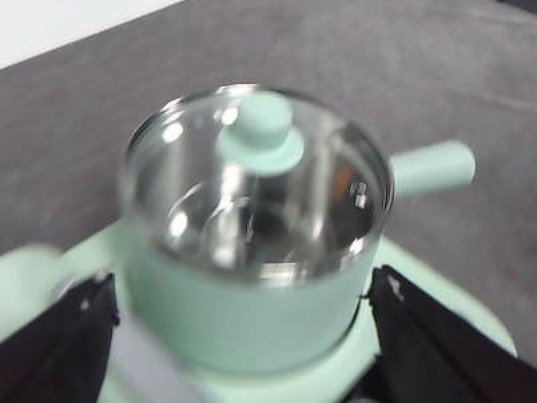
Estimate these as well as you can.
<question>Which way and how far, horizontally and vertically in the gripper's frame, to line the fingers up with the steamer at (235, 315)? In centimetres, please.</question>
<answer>0.6 left, then 12.1 down</answer>
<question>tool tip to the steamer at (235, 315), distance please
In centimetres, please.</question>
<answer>19.7</answer>
